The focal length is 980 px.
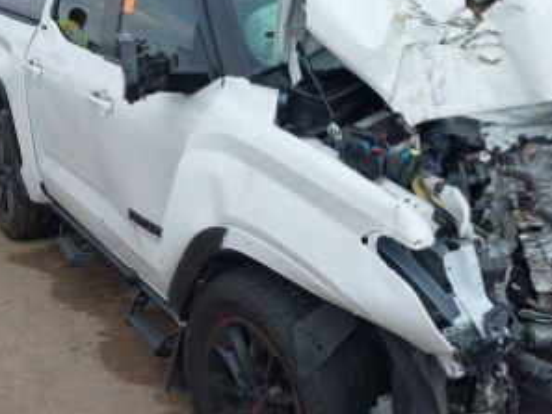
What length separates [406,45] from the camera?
113 inches

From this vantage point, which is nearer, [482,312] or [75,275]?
[482,312]

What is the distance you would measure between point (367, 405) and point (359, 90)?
99 centimetres

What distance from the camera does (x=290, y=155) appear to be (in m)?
2.89

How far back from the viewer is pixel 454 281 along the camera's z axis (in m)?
2.60

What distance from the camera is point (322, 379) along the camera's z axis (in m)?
2.88

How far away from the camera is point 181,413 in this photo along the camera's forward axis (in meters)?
4.12

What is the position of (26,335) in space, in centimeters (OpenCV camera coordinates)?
(-124, 63, 504)

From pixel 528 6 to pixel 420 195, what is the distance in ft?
2.36

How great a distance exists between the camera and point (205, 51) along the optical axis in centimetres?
348

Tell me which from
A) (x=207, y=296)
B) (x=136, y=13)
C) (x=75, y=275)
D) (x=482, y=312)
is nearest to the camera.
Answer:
(x=482, y=312)

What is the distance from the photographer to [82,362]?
15.3 ft

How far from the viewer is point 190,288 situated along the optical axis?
346 cm

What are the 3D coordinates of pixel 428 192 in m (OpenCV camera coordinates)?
(0.42, -0.04, 2.68)

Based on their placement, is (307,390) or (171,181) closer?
(307,390)

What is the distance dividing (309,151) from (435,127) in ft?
1.29

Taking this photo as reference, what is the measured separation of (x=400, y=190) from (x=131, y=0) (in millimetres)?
1927

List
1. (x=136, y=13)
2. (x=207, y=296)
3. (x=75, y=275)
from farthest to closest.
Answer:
1. (x=75, y=275)
2. (x=136, y=13)
3. (x=207, y=296)

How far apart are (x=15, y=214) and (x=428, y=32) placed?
404cm

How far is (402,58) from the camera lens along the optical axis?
9.31ft

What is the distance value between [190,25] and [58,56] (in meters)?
1.34

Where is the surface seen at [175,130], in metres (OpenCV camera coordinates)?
(-0.36, -0.27, 3.54)

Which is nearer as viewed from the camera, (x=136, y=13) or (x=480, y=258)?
(x=480, y=258)
